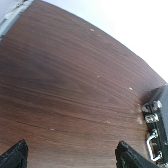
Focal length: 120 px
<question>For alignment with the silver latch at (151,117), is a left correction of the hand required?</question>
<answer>Nope</answer>
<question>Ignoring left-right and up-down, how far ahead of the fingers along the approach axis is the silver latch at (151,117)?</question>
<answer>16.5 centimetres</answer>
